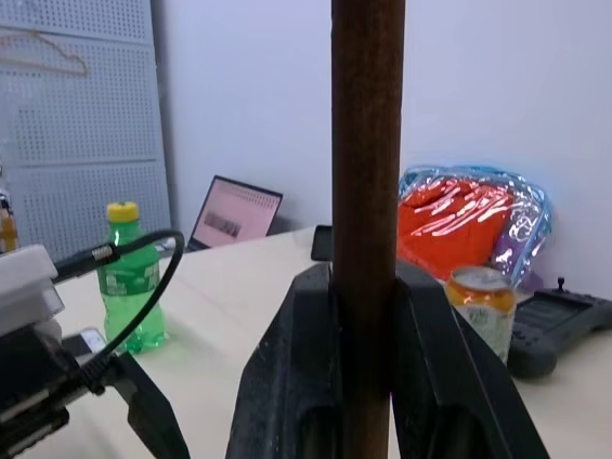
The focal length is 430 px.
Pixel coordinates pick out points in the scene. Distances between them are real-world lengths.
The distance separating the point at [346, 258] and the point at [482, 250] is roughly 61.3 cm.
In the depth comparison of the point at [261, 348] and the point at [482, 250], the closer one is the point at [261, 348].
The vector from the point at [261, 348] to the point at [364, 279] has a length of 2.2 cm.
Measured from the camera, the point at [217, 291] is 62.2 cm away.
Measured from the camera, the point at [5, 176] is 121.9 cm away.
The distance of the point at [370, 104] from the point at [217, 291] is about 57.9 cm.
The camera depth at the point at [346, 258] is 7.9 cm.
